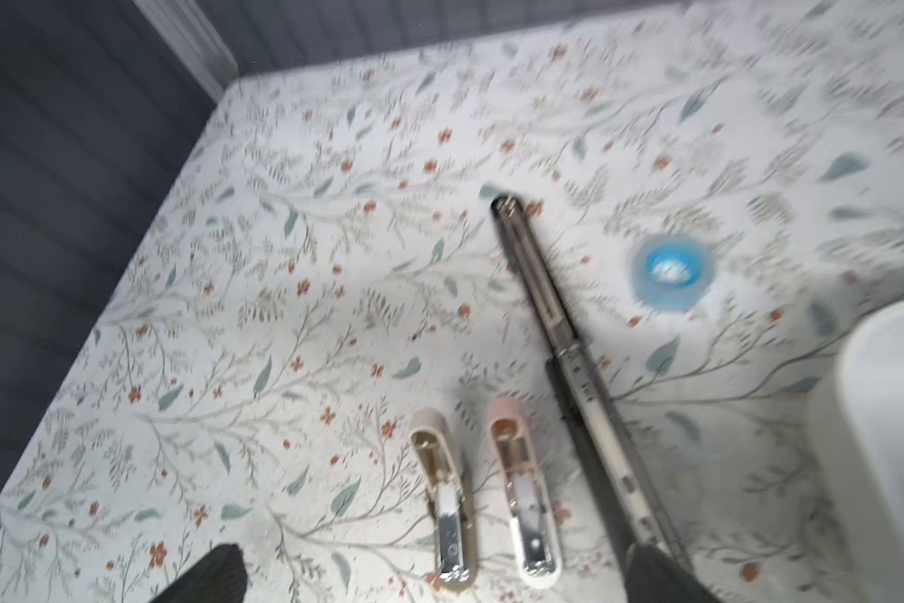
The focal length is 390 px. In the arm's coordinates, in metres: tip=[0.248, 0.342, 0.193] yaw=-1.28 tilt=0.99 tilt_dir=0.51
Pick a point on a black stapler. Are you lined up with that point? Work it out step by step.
Black stapler: pixel (541, 286)
Going straight down, the gripper lands at: (521, 563)
Offset right in the image ≈ 0.036 m
Offset up in the image ≈ 0.169 m
Image right, in the arm's axes = (cos(yaw), sin(yaw)) = (cos(-1.28), sin(-1.28)) = (0.287, -0.958)
Image up, in the arm's axes = (-sin(yaw), cos(yaw)) = (0.958, 0.287)
Move = offset right × image right + offset up × image up = 0.036 × (0.287, -0.958) + 0.169 × (0.958, 0.287) = (0.172, 0.014) m
New position = tip + move = (0.248, 0.342) + (0.172, 0.014) = (0.420, 0.356) m
Distance to move = √(0.172² + 0.014²) = 0.173 m
Lined up (within 0.02 m)? 0.173 ≥ 0.02, so no
